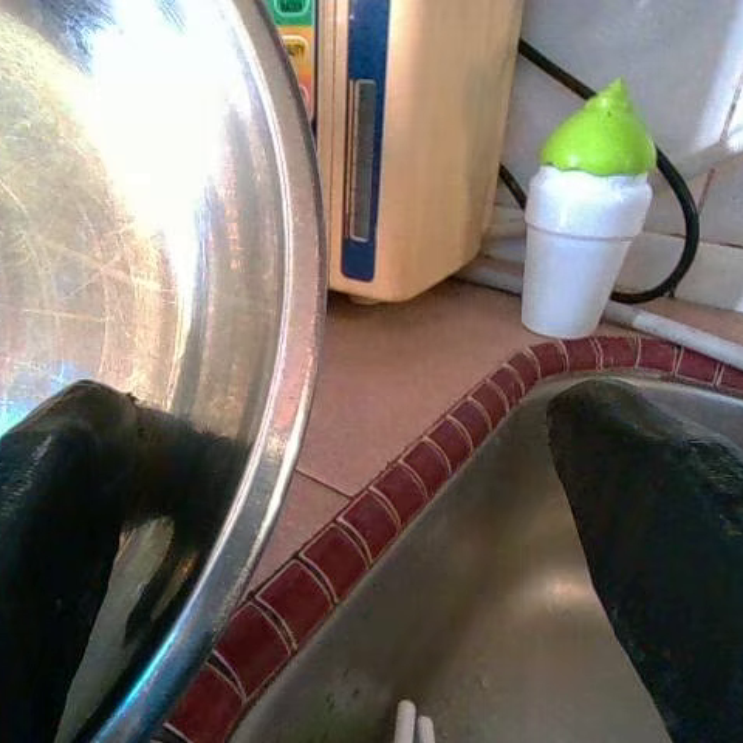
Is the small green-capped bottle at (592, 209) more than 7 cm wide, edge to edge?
No.
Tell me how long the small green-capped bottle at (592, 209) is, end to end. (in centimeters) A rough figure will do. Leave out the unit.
11
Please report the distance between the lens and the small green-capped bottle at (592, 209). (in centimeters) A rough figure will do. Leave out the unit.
28
